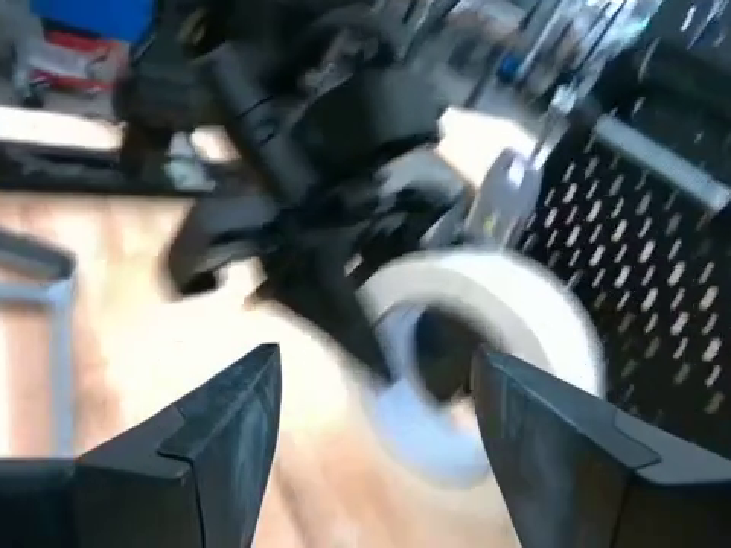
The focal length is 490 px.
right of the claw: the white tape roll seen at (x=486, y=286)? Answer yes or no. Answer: Yes.
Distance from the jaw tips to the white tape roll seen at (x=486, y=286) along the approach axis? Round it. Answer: 3 inches.
